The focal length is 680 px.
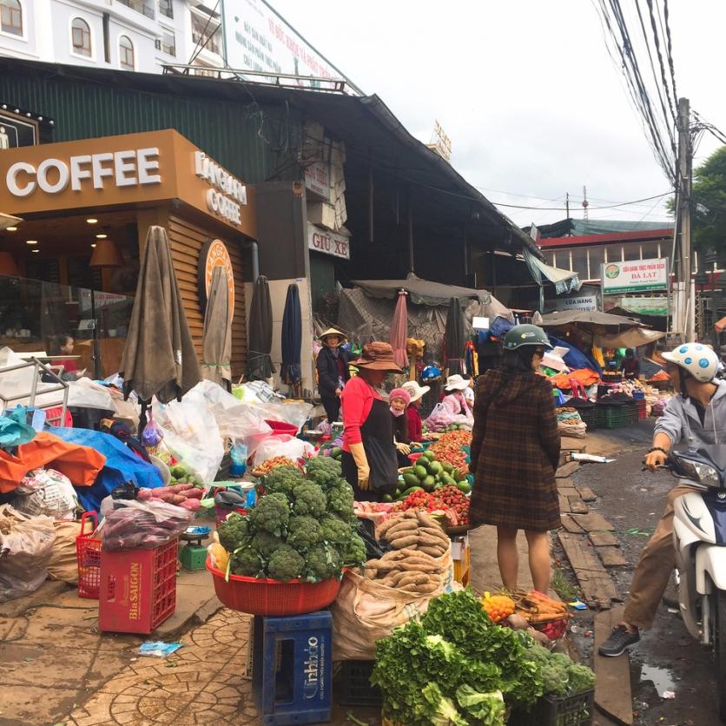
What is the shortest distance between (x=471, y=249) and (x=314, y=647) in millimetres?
21669

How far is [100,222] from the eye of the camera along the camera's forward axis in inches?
468

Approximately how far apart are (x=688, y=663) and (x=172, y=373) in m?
4.91

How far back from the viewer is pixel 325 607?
341 cm

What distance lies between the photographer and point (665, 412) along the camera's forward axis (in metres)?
4.40

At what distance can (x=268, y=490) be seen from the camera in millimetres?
3557

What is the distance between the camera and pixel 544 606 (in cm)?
383

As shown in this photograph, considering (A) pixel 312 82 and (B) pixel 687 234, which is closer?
(A) pixel 312 82

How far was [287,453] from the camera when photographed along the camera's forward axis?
8453 millimetres

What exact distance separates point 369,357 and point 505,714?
2775 millimetres

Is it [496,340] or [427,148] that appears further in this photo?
[496,340]

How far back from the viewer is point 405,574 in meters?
3.68

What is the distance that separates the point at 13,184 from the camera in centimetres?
1110

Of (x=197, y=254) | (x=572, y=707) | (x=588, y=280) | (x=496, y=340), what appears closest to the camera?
(x=572, y=707)

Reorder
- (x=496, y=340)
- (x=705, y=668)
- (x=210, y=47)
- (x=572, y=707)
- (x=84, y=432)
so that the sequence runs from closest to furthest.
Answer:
(x=572, y=707)
(x=705, y=668)
(x=84, y=432)
(x=496, y=340)
(x=210, y=47)

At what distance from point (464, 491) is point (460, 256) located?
1797 centimetres

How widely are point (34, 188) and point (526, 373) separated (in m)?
9.57

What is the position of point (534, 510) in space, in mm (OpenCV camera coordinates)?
(1154, 990, 4555)

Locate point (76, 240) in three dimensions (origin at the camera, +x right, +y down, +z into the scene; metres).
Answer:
(-5.62, -2.41, 13.30)

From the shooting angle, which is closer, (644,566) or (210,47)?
(644,566)

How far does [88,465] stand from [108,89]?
1133cm

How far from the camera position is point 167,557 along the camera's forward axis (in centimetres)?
444

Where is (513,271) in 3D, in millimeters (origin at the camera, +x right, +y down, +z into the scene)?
(6251, -3801, 28094)
